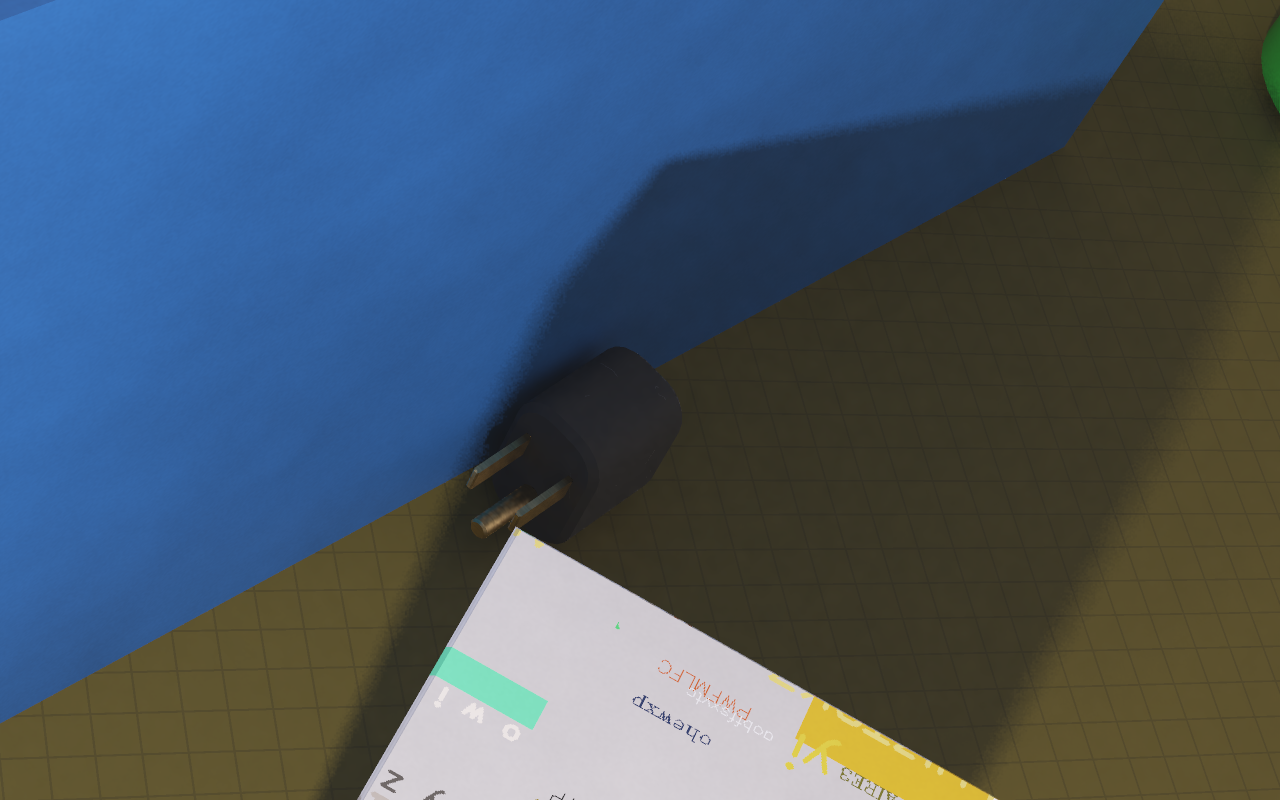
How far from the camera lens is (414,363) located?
55.5 centimetres

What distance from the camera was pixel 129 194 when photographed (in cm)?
42.3

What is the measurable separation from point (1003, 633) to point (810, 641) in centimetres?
4.8

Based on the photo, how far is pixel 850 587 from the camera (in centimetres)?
64.2

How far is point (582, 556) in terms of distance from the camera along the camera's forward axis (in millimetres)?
623

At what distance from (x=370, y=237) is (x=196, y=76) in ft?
0.290

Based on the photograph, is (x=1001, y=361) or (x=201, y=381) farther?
(x=1001, y=361)

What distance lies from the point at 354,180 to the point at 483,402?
0.435 ft

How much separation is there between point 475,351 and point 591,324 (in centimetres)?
4.2

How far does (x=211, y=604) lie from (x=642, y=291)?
0.112 meters

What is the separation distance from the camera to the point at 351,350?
1.732ft

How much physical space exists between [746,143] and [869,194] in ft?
0.291

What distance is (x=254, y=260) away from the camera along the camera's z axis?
0.470 meters

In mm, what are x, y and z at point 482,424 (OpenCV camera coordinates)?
(-33, 5, 609)

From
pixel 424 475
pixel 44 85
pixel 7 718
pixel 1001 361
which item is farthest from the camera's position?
pixel 1001 361

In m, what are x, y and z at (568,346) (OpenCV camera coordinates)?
(-0.015, -0.011, 0.607)

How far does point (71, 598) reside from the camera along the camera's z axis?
1.738 feet

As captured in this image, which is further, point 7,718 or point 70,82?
point 7,718

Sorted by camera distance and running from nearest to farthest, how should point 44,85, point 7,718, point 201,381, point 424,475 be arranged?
point 44,85, point 201,381, point 7,718, point 424,475

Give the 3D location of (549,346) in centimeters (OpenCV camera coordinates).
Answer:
(-1.9, -1.1, 59.9)

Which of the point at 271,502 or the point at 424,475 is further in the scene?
the point at 424,475

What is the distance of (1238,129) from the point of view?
2.545 ft

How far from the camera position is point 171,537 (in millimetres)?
540
